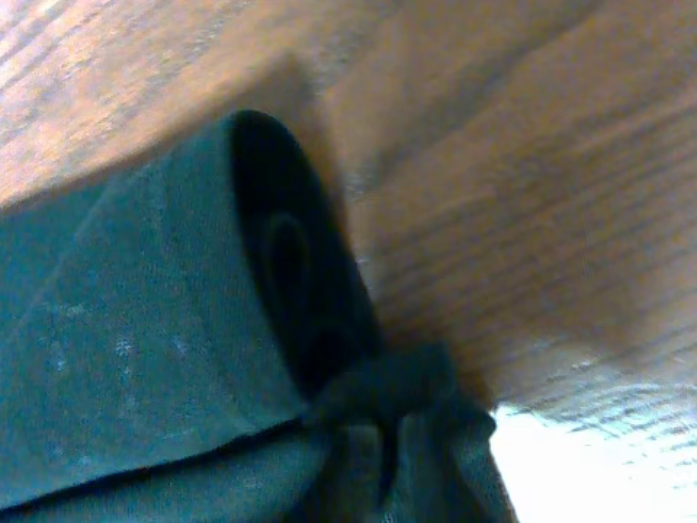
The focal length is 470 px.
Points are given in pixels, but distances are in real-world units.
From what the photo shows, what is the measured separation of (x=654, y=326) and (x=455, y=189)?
0.05m

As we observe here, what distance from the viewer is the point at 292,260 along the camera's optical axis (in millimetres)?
96

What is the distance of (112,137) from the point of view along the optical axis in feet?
0.42

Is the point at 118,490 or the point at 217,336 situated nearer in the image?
the point at 217,336

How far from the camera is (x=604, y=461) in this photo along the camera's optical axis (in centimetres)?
9.7

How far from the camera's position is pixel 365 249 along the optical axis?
10.8cm

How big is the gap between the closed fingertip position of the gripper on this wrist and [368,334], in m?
0.02

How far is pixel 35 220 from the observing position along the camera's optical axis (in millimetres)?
140

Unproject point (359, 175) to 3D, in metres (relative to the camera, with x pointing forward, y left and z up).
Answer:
(0.105, -0.003, 0.019)

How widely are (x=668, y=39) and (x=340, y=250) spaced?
0.247 feet

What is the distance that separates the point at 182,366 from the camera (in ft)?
0.30

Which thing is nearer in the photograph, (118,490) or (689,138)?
(689,138)

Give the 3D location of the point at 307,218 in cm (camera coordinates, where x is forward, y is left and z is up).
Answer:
(10.2, 0.9, 0.9)

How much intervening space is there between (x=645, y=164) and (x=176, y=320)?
0.306 feet

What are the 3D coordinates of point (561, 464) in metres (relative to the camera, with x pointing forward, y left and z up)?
(0.101, -0.047, -0.045)

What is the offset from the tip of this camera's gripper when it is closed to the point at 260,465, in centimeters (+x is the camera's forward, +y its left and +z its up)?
(0.1, 2.6, -0.6)

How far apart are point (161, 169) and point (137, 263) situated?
18 millimetres

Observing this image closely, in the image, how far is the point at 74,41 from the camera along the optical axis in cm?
12.6

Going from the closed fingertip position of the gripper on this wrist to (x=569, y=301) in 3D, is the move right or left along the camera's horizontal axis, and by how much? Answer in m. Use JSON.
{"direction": "right", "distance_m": 0.038}

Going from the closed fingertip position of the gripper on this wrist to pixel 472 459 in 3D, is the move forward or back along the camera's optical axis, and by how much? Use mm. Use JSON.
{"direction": "back", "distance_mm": 28}

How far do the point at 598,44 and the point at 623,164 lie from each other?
0.076ft

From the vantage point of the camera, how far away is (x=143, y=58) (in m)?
0.12

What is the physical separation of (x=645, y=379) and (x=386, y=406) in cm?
5.4

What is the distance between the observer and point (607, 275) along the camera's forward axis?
9.1cm
